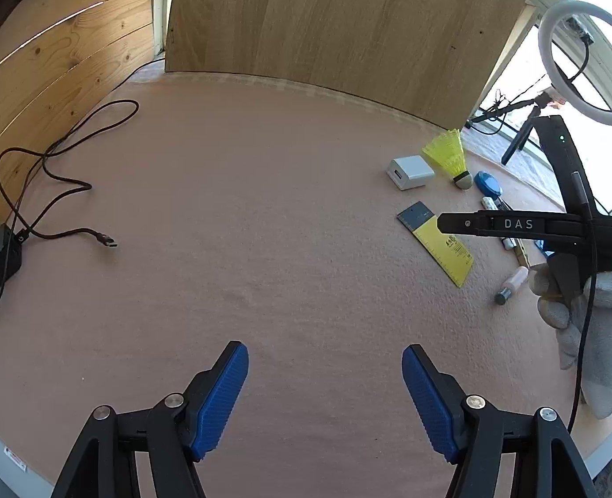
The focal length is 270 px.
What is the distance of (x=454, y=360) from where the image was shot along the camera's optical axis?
0.658 feet

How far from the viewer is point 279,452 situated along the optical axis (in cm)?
14.6

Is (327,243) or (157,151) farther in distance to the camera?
(157,151)

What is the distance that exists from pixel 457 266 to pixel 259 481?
267 mm

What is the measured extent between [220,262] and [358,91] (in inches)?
14.42

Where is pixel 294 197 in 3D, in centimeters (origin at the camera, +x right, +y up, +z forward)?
(-1.2, 4.9, 25.8)

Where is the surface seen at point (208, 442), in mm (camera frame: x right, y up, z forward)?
(-31, -57, 63)

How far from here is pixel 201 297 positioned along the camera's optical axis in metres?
0.194

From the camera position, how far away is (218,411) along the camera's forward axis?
0.076 meters

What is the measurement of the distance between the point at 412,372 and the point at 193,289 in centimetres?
16.6

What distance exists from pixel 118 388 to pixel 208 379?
13.3cm

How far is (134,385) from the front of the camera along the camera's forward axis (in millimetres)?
149

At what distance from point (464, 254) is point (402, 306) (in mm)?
111

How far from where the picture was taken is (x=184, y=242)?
214mm

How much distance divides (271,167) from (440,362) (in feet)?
0.817

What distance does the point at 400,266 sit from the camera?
0.788ft

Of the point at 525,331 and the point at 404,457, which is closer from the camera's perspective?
the point at 404,457

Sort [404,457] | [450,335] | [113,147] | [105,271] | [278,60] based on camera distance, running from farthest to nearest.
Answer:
[278,60] → [113,147] → [450,335] → [105,271] → [404,457]

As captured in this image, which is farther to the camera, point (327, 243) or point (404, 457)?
point (327, 243)

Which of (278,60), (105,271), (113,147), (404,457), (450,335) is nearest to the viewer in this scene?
(404,457)

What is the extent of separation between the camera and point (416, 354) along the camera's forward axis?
9.3cm

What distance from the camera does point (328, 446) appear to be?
152 millimetres

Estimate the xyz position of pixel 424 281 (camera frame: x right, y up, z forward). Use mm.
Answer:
(111, -30, 237)
